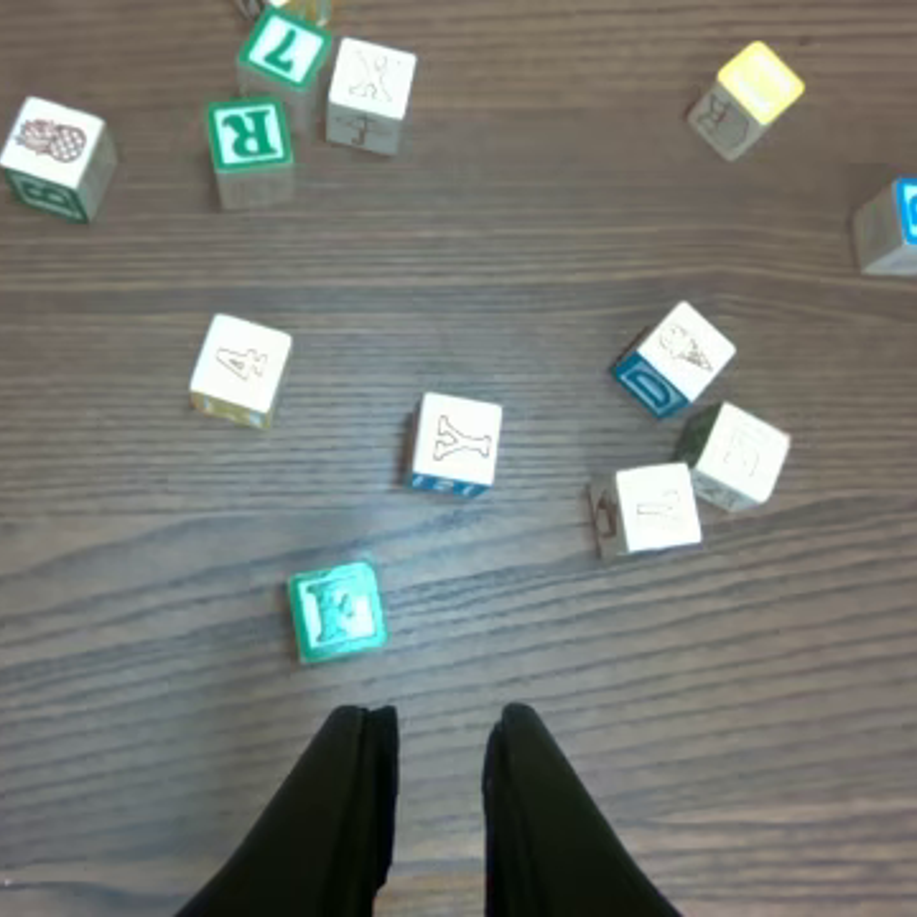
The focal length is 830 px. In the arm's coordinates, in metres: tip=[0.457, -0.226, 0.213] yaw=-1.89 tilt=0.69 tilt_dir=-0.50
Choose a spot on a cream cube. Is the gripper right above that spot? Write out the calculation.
Cream cube: pixel (240, 370)
Spot straight below the gripper: (323, 680)
Error right in the picture ≈ -0.034 m
Error up in the picture ≈ 0.109 m
Picture right, in the arm's axes = (cos(yaw), sin(yaw)) = (cos(-1.89), sin(-1.89)) = (-0.314, -0.949)
Picture up, in the arm's axes = (-sin(yaw), cos(yaw)) = (0.949, -0.314)
Move = error right * picture right + error up * picture up = -0.034 * (-0.314, -0.949) + 0.109 * (0.949, -0.314) = (0.114, -0.002) m
Target = tip + move = (0.457, -0.226) + (0.114, -0.002) = (0.571, -0.228) m
Length of the move = sqrt(0.114^2 + (-0.002)^2) = 0.114 m
Lined up (within 0.02 m)? 0.114 >= 0.02, so no
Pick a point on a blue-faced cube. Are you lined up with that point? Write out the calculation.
Blue-faced cube: pixel (913, 217)
Spot straight below the gripper: (323, 680)
Error right in the picture ≈ 0.239 m
Error up in the picture ≈ 0.189 m
Picture right, in the arm's axes = (cos(yaw), sin(yaw)) = (cos(-1.89), sin(-1.89)) = (-0.314, -0.949)
Picture up, in the arm's axes = (-sin(yaw), cos(yaw)) = (0.949, -0.314)
Move = error right * picture right + error up * picture up = 0.239 * (-0.314, -0.949) + 0.189 * (0.949, -0.314) = (0.104, -0.286) m
Target = tip + move = (0.457, -0.226) + (0.104, -0.286) = (0.561, -0.512) m
Length of the move = sqrt(0.104^2 + (-0.286)^2) = 0.304 m
Lined up (within 0.02 m)? 0.304 >= 0.02, so no
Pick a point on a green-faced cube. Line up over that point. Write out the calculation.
Green-faced cube: pixel (59, 156)
Spot straight below the gripper: (323, 680)
Error right in the picture ≈ -0.104 m
Error up in the picture ≈ 0.187 m
Picture right, in the arm's axes = (cos(yaw), sin(yaw)) = (cos(-1.89), sin(-1.89)) = (-0.314, -0.949)
Picture up, in the arm's axes = (-sin(yaw), cos(yaw)) = (0.949, -0.314)
Move = error right * picture right + error up * picture up = -0.104 * (-0.314, -0.949) + 0.187 * (0.949, -0.314) = (0.210, 0.040) m
Target = tip + move = (0.457, -0.226) + (0.210, 0.040) = (0.667, -0.186) m
Length of the move = sqrt(0.210^2 + 0.040^2) = 0.214 m
Lined up to begin with (within 0.02 m)? 0.214 >= 0.02, so no
